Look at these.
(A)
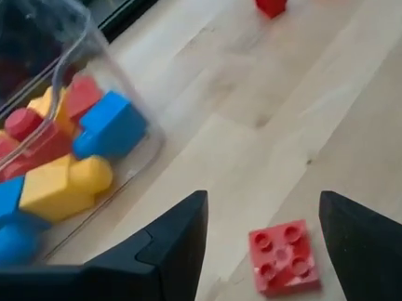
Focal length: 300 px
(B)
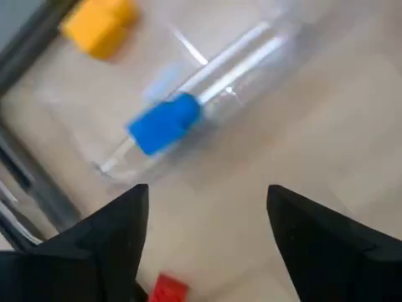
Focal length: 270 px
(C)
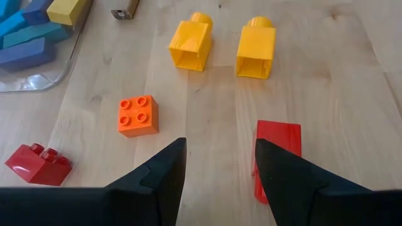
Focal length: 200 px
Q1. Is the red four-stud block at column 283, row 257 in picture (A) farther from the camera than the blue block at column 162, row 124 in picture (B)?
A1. nope

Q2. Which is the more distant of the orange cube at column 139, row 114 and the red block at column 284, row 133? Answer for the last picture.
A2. orange cube

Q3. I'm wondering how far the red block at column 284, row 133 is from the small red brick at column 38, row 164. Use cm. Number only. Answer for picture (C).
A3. 19.4

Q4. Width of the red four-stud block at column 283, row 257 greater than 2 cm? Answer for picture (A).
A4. yep

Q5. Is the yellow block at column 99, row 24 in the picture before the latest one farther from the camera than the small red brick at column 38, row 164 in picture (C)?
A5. yep

